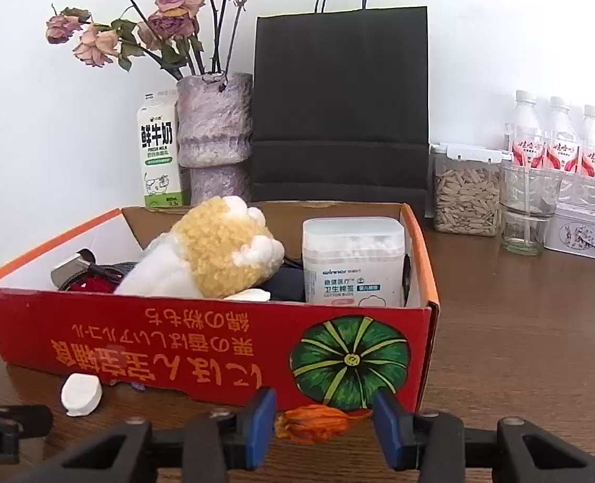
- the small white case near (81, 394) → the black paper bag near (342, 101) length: 47.0 cm.
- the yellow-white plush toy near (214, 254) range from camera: 21.6 cm.
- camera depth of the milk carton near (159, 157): 64.0 cm.
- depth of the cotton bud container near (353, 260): 24.1 cm.
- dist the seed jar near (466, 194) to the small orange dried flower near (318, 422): 45.9 cm.
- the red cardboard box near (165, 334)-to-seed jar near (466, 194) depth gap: 30.9 cm.
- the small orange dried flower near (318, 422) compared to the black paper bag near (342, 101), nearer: The small orange dried flower.
